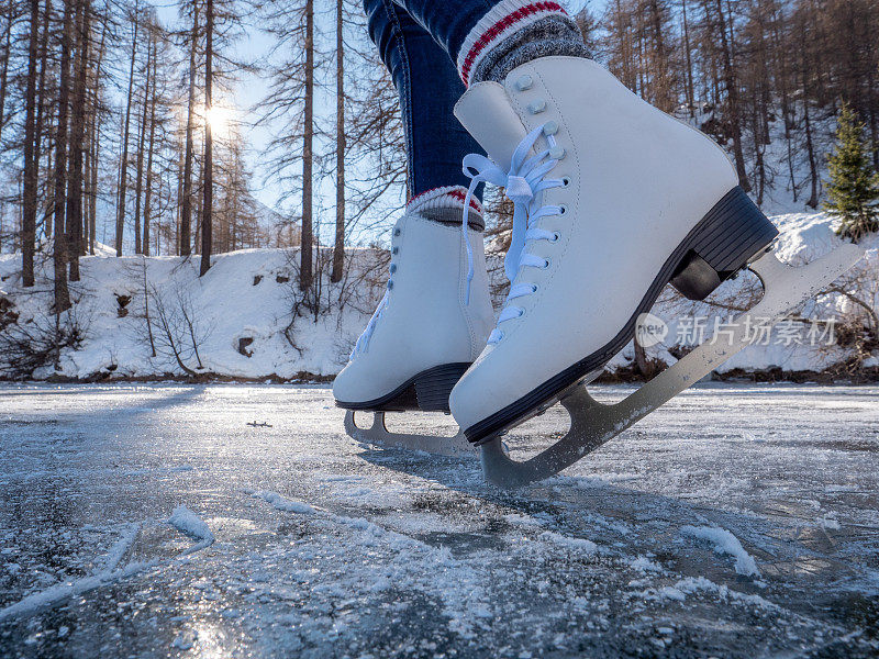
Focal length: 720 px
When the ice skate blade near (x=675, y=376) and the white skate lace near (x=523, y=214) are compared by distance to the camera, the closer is the ice skate blade.
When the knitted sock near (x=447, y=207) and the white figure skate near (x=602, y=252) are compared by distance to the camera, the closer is the white figure skate.
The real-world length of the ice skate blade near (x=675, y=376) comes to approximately 11.0 in.
